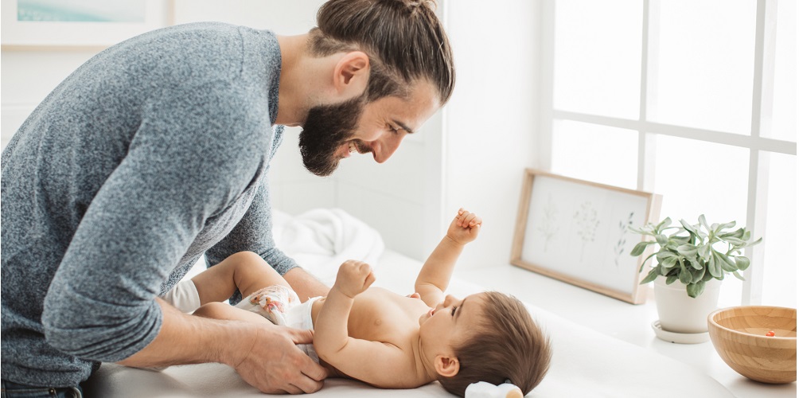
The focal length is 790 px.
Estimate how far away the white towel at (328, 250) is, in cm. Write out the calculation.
Edge pixels: (279, 211), (374, 267)
True size ≈ 35.9 cm
Size in pixels = √((374 - 279)² + (267 - 211)²) = 110 px
Depth = focal length · true size / size in pixels = 790 · 35.9 / 110 = 257.8 cm
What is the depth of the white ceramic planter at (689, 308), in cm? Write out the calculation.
Edge pixels: (654, 299), (718, 299)
True size ≈ 15.3 cm
Size in pixels = 718 - 654 = 64 px
Depth = focal length · true size / size in pixels = 790 · 15.3 / 64 = 188.9 cm
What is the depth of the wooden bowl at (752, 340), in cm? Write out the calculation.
Edge pixels: (709, 337), (796, 337)
True size ≈ 17.2 cm
Size in pixels = 796 - 709 = 87 px
Depth = focal length · true size / size in pixels = 790 · 17.2 / 87 = 156.2 cm
